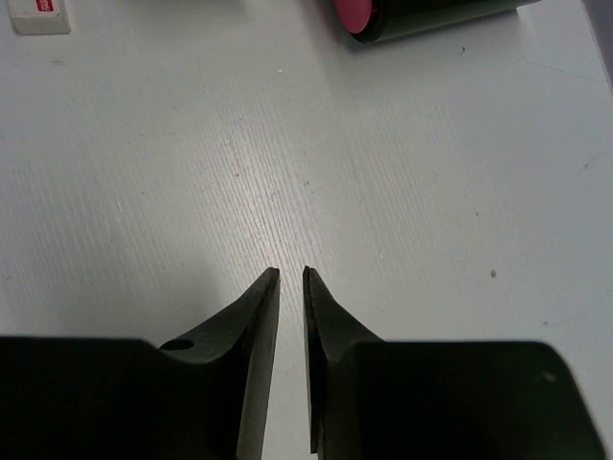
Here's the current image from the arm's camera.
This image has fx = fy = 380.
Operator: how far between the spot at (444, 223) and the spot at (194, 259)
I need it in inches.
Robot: 8.2in
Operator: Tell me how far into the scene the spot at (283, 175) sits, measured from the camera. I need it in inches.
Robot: 11.3in
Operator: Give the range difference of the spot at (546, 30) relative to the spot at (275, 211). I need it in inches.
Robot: 3.6in
